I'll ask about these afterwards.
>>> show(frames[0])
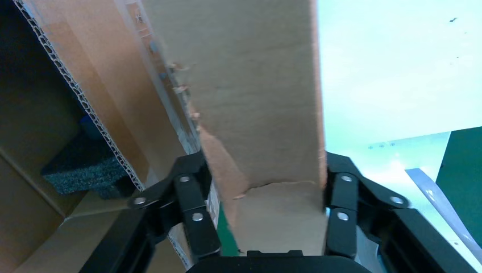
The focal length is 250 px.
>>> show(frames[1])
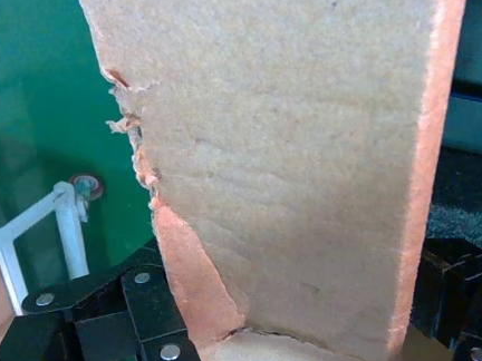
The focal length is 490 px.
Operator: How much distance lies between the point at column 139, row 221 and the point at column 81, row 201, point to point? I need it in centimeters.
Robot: 19.2cm.
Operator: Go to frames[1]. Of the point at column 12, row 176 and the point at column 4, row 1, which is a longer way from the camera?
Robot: The point at column 12, row 176.
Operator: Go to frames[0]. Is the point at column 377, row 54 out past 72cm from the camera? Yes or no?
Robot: No.
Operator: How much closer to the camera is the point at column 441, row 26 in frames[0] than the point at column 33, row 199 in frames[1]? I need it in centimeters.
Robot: 136.5cm.
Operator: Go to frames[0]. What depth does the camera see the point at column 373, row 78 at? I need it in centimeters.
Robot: 34.2cm.
